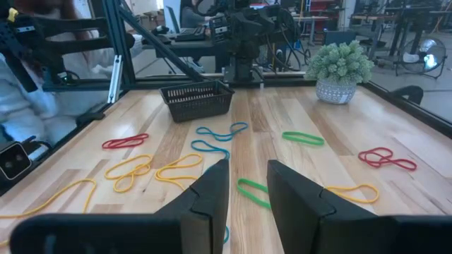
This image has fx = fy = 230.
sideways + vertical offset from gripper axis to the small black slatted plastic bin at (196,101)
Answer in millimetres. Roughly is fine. Left: 77 mm and down: 62 mm.
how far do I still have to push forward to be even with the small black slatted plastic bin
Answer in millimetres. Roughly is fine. About 386 mm.
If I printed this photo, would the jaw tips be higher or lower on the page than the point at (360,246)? Higher.
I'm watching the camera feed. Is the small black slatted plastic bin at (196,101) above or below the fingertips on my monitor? Above.
